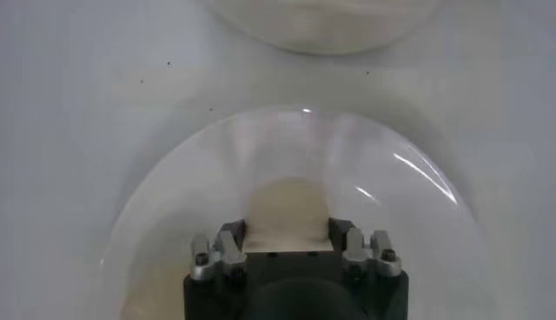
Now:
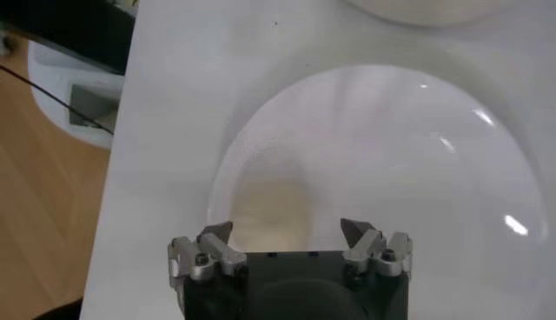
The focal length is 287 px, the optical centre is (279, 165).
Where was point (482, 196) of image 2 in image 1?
[422, 236]
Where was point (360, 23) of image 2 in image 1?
[264, 55]
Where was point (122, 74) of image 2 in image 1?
hidden
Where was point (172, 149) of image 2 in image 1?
[53, 228]
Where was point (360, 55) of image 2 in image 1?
[269, 90]
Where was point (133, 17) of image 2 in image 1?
hidden
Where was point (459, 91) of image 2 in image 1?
[378, 122]
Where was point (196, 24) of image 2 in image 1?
[72, 74]
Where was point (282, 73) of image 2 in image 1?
[181, 121]
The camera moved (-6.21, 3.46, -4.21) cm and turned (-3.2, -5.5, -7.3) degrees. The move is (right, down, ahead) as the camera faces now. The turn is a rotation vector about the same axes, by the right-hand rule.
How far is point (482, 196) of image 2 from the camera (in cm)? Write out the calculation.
Match in image 1: (422, 236)
Lens distortion: small
Corrected for the turn = (422, 236) rotated by (3.2, 5.5, 7.3) degrees = (446, 242)
Disparity in y = 242 - 196 = 46 px
Pixels from centre = 242 - 165 = 77 px
Depth = (focal length × move down - pixels from centre × move ahead) / disparity = (287 × 3.46 - 77 × (-4.21)) / 46 = (993.02 - (-324.17)) / 46 = 1317.19 / 46 = 28.6 cm
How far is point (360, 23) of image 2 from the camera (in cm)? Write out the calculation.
Match in image 1: (264, 55)
Lens distortion: small
Corrected for the turn = (264, 55) rotated by (3.2, 5.5, 7.3) degrees = (307, 37)
Disparity in x = 307 - 360 = -53 px
Pixels from centre = 307 - 279 = 28 px
Depth = (focal length × move right - pixels from centre × move ahead) / disparity = (287 × (-6.21) - 28 × (-4.21)) / (-53) = (-1782.27 - (-117.88)) / (-53) = -1664.39 / (-53) = 31.4 cm
